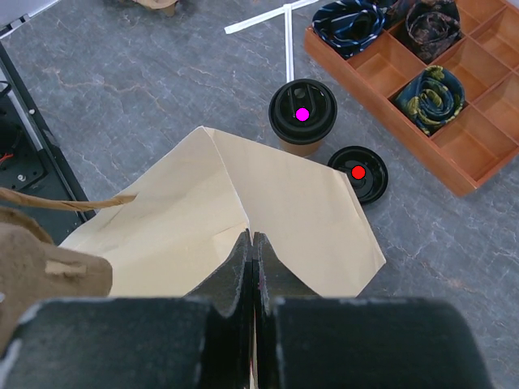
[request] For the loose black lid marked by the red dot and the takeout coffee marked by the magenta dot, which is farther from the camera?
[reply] the loose black lid
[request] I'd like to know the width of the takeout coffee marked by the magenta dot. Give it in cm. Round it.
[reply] roughly 9 cm
